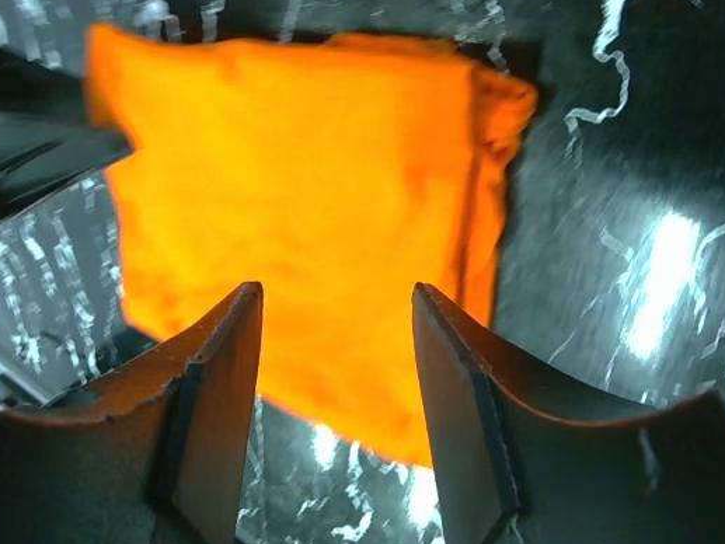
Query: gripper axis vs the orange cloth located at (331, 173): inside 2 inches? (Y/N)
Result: Y.
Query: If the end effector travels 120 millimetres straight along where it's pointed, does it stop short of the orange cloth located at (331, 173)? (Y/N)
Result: N.
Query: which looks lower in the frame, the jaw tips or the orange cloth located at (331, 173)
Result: The jaw tips.
